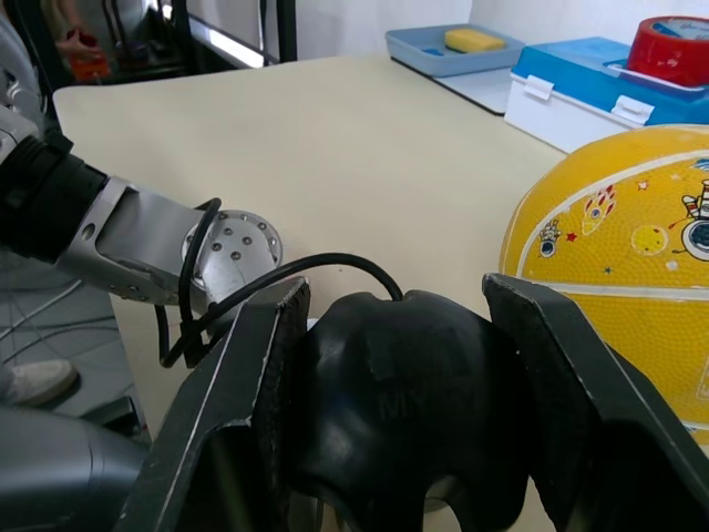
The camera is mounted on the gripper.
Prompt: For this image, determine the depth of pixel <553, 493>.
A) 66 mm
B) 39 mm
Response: A

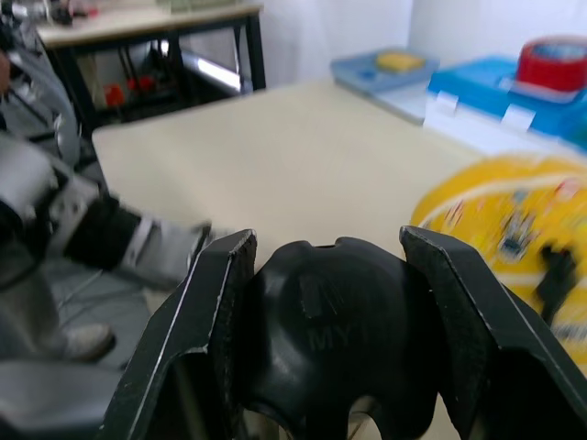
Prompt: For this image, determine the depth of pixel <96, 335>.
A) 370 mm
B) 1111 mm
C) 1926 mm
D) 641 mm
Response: B

